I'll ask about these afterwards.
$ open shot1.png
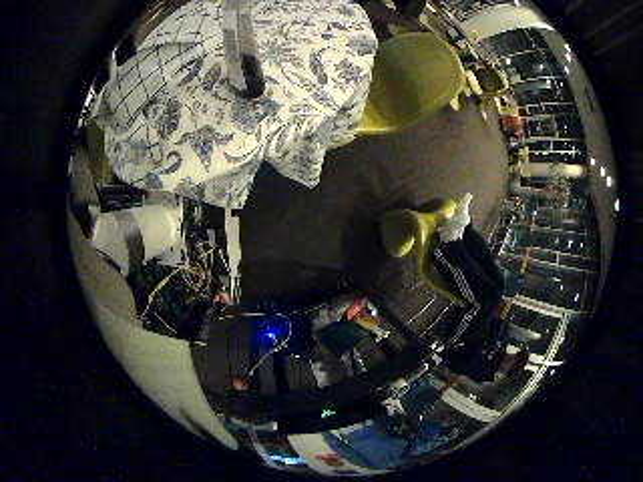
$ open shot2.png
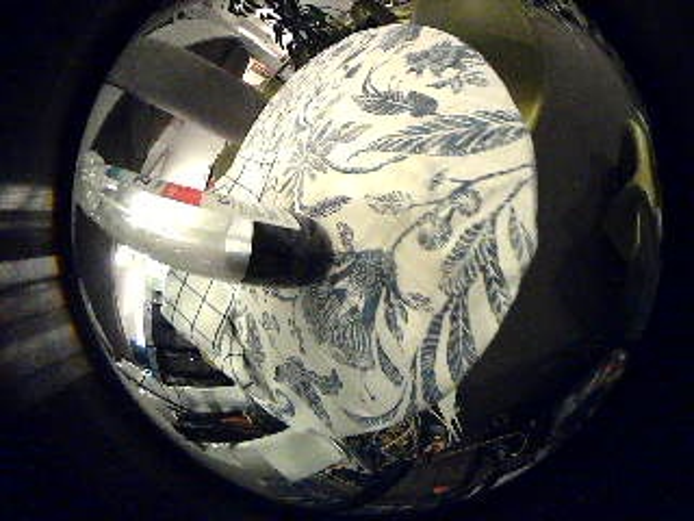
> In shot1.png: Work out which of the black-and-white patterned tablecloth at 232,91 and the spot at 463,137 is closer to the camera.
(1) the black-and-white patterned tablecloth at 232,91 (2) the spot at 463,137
1
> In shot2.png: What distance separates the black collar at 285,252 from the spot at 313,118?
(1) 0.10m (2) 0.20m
2
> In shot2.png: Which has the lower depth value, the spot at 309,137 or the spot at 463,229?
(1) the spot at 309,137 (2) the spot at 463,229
2
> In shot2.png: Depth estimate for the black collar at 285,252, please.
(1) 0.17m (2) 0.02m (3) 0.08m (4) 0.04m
3
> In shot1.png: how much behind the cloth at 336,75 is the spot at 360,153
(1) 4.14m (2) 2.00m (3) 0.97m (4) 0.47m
3
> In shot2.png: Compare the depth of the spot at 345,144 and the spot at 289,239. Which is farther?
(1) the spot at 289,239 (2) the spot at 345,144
2
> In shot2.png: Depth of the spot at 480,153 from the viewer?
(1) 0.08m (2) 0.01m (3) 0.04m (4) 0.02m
1
